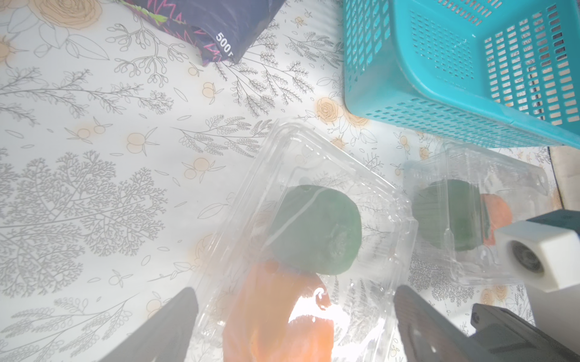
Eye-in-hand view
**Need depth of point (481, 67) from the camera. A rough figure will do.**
35 cm

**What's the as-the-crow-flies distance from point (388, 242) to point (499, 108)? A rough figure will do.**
15 cm

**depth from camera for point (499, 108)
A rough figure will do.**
16 cm

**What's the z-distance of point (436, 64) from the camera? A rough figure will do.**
31 cm

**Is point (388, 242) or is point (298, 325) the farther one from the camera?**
Point (388, 242)

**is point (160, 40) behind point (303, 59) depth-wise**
No

